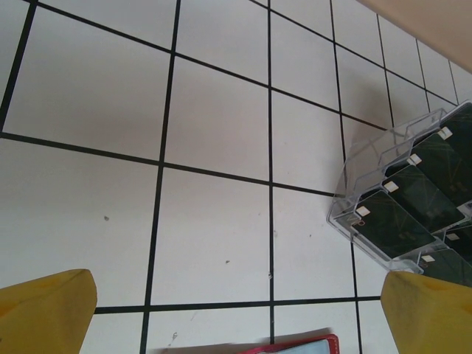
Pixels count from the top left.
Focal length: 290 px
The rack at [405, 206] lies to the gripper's right.
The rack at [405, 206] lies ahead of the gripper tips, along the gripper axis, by 6.5in.
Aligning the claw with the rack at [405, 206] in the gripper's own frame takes 6.3in right and 2.8in down.
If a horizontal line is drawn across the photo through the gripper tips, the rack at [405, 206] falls above it.
